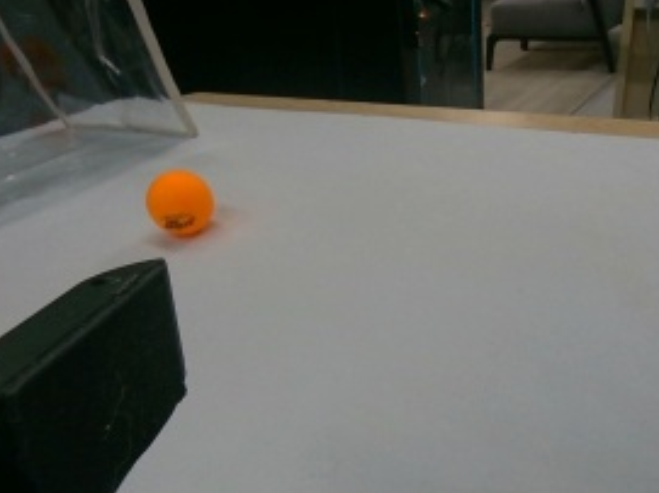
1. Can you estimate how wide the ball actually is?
Around 0.040 metres
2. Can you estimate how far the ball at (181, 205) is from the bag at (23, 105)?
Around 0.336 metres
